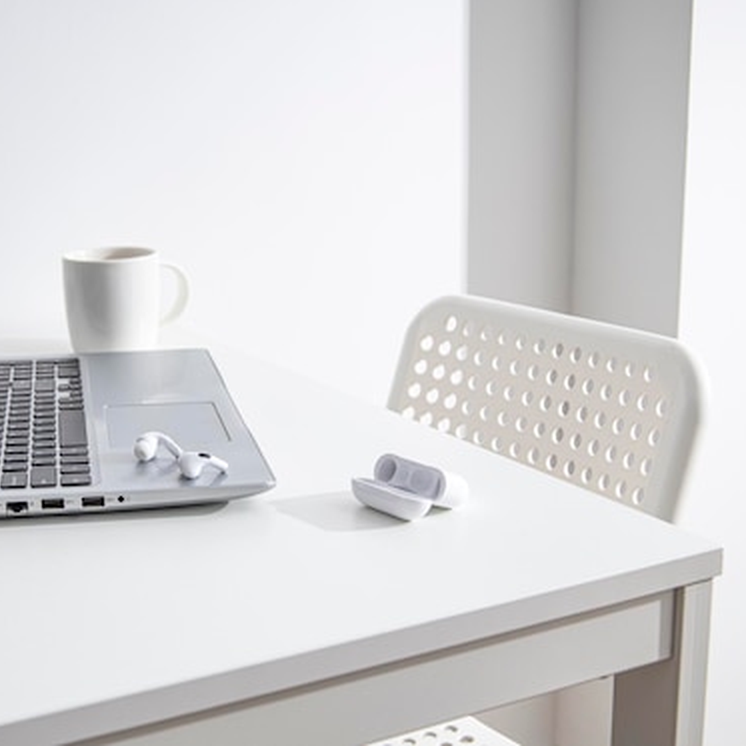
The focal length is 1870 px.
Measure point 67,55 to the laptop keyboard located at 11,429, straight line. 46.7 centimeters.
Which of the earbud charging case located at 409,489 or point 547,203 is the shorter distance from the camera? The earbud charging case located at 409,489.
am i right that the pair of earbuds located at 181,455 is further from camera than point 457,349
Return a boolean. False
How far is the laptop keyboard located at 11,429 from me, looking through this camera? 117.2 centimeters.
